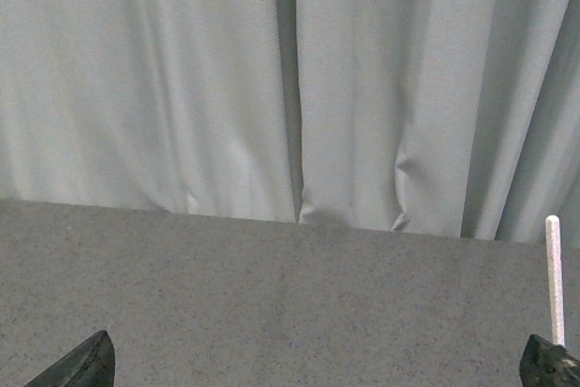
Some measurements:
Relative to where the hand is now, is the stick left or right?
right
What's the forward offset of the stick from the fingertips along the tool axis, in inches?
approx. 7 inches
